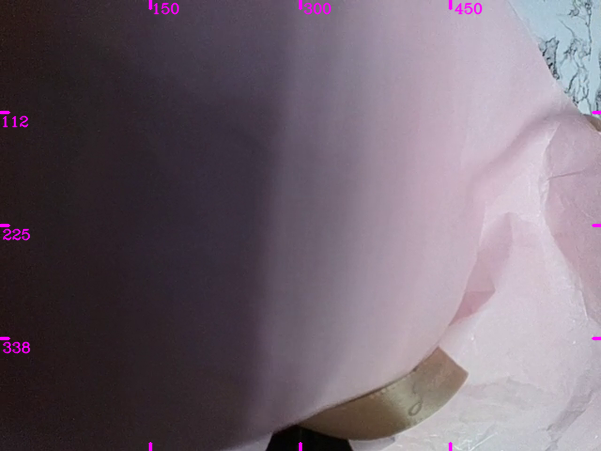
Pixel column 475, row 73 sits 12.6 cm from the camera.
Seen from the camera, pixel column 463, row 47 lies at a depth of 12.4 cm.
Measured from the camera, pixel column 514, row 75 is 12.8 cm away.
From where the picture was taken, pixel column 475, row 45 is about 12.5 cm away.
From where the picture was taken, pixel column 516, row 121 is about 12.7 cm away.
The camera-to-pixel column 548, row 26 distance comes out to 12.5 cm.
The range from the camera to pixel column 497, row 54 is 12.7 cm.
